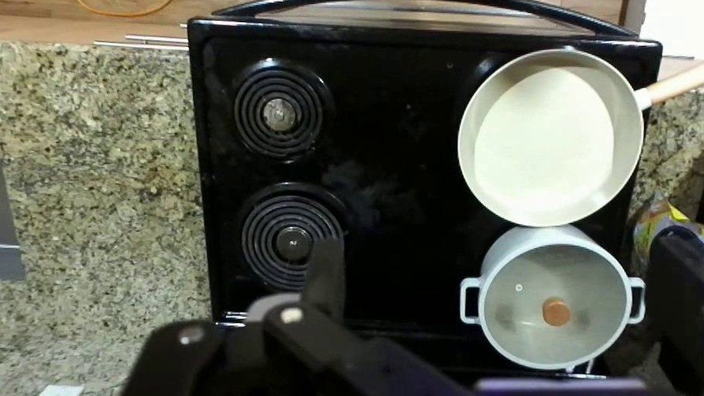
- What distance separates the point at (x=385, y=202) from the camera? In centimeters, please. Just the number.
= 98.5
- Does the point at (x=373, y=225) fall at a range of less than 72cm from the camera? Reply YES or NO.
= NO
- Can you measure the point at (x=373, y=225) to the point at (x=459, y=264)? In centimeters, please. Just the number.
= 17.2
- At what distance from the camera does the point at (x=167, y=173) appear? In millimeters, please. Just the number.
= 1061
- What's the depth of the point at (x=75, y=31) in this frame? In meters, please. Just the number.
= 1.200
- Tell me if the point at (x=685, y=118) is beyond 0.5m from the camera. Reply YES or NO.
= YES
